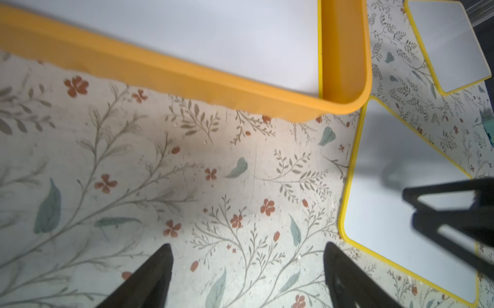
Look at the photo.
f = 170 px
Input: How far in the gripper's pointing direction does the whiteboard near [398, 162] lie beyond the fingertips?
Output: 17.4cm.
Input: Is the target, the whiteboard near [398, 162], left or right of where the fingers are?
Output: Looks like right.
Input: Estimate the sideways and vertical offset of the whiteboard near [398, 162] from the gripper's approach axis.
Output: The gripper should go 23.9cm right and 4.5cm down.
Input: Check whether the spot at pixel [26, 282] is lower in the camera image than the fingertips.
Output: Yes.
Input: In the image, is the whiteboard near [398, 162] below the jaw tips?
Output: No.
